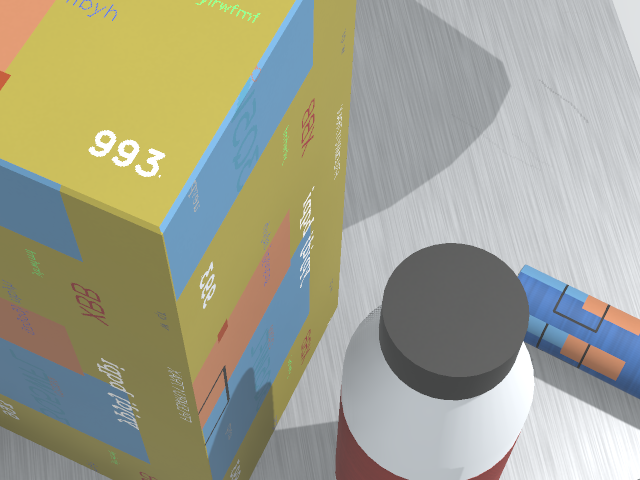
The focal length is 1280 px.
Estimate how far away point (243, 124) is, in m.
0.22
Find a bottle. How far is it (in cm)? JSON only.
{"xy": [437, 372], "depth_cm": 25.4}
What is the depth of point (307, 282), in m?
0.33
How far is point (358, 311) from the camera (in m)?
0.39
